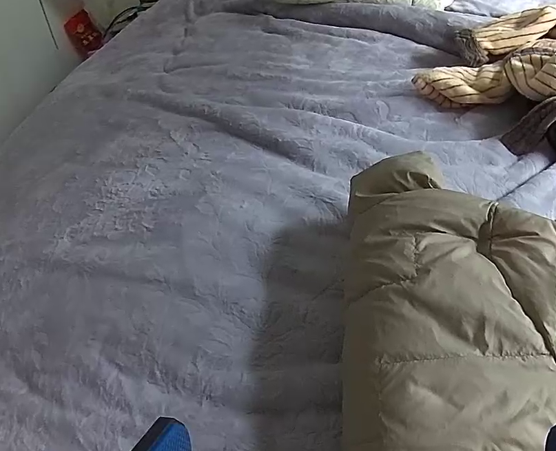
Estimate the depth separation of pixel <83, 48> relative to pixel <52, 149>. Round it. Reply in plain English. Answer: From the camera, pixel <83, 48> is more distant than pixel <52, 149> by 126 cm.
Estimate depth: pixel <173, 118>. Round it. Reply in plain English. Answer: Pixel <173, 118> has a depth from the camera of 80 cm.
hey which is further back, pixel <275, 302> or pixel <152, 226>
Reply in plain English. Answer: For pixel <275, 302> versus pixel <152, 226>, the deeper object is pixel <152, 226>.
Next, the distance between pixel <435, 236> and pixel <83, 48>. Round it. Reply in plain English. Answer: Pixel <83, 48> lies at a distance from pixel <435, 236> of about 238 cm.
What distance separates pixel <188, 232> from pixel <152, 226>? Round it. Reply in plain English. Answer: The distance separating pixel <188, 232> and pixel <152, 226> is roughly 6 cm.
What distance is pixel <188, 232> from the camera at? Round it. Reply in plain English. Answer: Along the camera's viewing axis, pixel <188, 232> is 57 cm out.
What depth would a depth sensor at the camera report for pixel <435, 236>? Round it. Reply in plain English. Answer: Pixel <435, 236> sits 36 cm from the camera.
